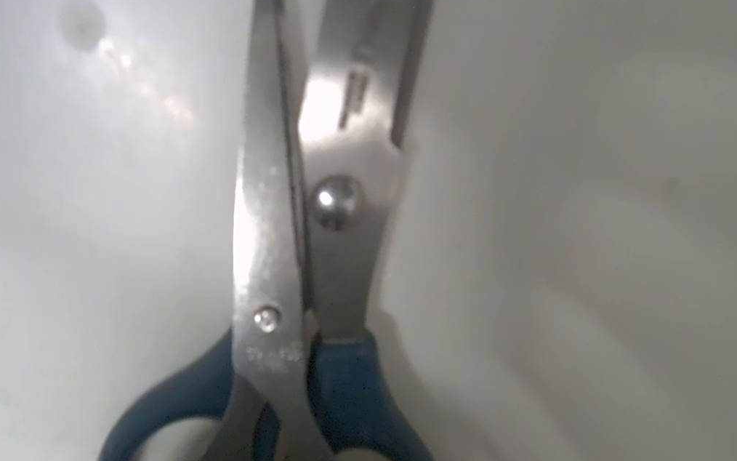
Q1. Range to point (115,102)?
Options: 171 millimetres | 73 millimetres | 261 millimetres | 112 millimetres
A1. 73 millimetres

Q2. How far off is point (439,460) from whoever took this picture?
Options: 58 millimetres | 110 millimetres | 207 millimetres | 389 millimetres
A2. 110 millimetres

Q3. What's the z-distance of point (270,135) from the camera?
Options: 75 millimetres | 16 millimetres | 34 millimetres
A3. 75 millimetres

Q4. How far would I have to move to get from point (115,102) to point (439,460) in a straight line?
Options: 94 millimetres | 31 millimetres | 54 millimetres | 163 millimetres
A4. 94 millimetres

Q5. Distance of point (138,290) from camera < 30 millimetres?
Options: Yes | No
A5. No

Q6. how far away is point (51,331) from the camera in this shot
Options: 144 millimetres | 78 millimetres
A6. 78 millimetres

